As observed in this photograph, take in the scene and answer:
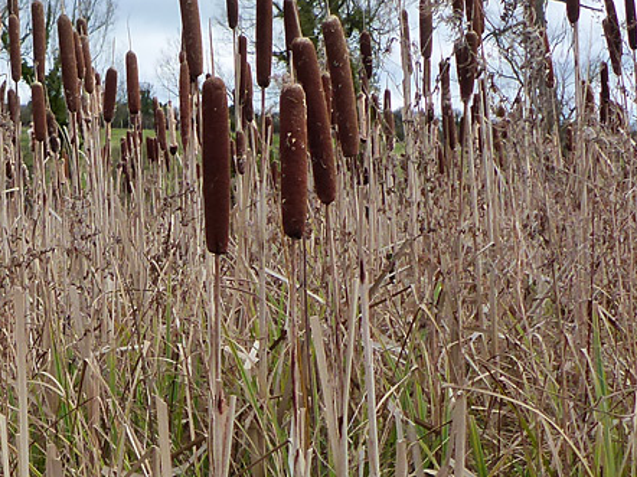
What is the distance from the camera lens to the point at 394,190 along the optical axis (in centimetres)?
371

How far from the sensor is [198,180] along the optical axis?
348 cm

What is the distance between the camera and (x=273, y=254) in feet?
12.7

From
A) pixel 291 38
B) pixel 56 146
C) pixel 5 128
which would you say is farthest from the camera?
pixel 56 146

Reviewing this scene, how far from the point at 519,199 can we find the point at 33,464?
205 cm

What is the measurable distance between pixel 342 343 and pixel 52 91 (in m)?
6.60

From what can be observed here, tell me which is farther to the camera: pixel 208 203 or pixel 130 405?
pixel 130 405

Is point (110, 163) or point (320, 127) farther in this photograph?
point (110, 163)

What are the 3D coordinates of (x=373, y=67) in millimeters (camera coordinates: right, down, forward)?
(185, -576, 3720)

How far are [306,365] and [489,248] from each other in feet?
2.78

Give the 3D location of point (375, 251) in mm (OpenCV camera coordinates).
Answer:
(164, 37, 3216)

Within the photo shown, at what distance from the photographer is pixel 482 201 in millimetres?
4442

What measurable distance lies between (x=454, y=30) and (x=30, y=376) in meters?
1.47

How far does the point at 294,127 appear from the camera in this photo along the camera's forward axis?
4.74 feet

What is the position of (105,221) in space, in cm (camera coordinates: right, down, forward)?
(-77, -6, 399)

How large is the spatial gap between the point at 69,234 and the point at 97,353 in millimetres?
1074

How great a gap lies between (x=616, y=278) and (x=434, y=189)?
98 cm

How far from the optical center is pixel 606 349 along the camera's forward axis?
8.59ft

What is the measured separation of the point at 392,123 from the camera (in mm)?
4547

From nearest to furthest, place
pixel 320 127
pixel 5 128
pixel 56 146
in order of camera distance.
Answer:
1. pixel 320 127
2. pixel 5 128
3. pixel 56 146

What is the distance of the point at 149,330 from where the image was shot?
9.85 feet

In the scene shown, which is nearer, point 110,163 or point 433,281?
point 433,281

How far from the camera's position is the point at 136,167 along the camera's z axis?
204 inches
